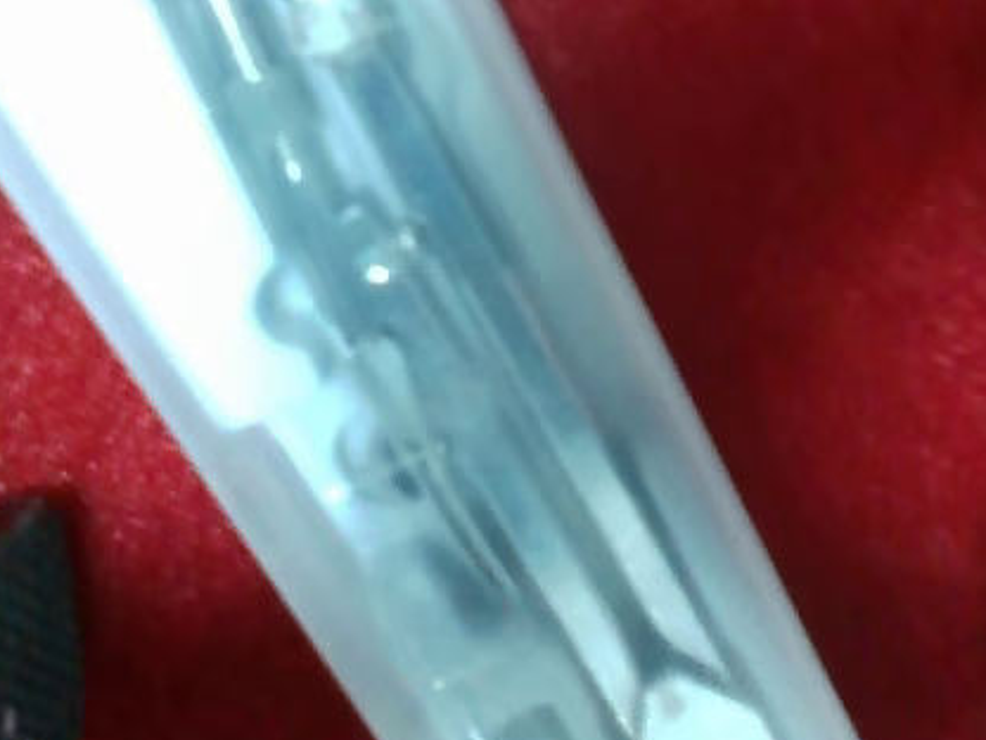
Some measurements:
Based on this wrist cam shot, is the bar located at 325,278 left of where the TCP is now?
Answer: Yes
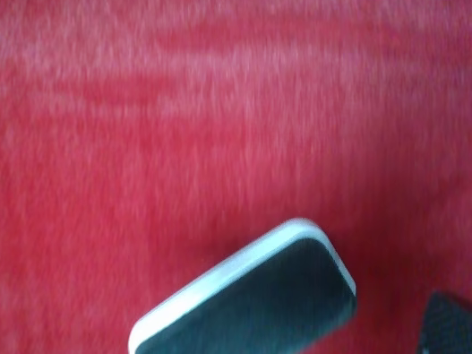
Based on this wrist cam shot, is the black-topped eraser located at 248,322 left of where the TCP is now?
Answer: No
